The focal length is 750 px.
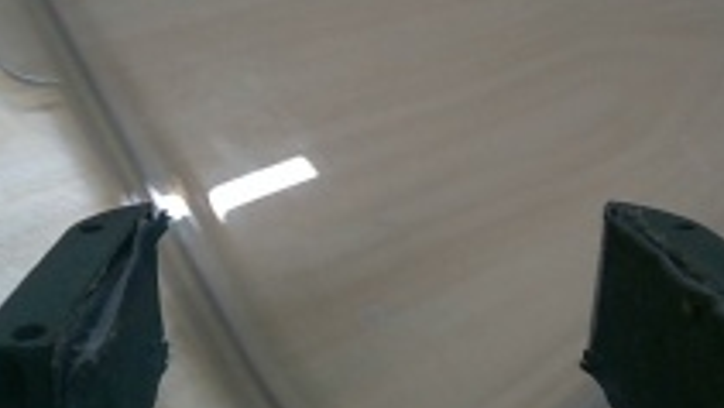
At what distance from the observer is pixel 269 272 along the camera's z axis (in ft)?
0.432

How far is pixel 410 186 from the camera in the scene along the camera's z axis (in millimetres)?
154

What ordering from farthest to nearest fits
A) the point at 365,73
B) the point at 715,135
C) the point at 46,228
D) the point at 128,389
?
the point at 715,135, the point at 365,73, the point at 46,228, the point at 128,389

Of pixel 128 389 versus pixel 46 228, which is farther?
pixel 46 228

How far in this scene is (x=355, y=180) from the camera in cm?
14.9

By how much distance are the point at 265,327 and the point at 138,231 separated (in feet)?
0.143

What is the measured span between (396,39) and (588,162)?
0.055 meters

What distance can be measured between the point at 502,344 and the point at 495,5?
89 millimetres

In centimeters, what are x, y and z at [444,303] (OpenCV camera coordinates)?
(1.6, 1.9, 14.6)

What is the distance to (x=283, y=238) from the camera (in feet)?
0.446

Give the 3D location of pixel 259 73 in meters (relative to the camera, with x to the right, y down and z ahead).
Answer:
(-0.021, -0.026, 0.149)

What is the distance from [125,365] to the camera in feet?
0.269

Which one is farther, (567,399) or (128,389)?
(567,399)

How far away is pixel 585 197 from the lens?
0.577 ft

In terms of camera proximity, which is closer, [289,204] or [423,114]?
[289,204]

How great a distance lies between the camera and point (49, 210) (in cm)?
11.9

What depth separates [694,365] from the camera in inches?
3.06

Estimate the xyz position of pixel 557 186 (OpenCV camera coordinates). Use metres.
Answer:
(0.044, -0.004, 0.173)

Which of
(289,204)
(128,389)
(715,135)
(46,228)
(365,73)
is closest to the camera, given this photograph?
(128,389)

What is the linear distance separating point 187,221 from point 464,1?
0.096 metres

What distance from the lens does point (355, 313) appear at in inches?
5.36

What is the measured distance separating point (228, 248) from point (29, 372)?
0.068 m
